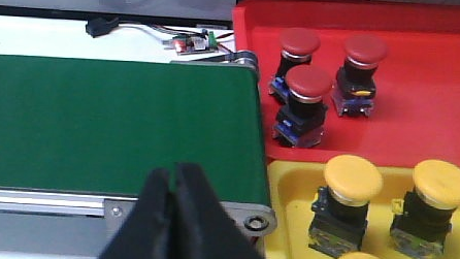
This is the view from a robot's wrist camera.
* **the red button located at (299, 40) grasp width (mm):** 34
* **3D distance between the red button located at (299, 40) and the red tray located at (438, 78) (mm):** 182
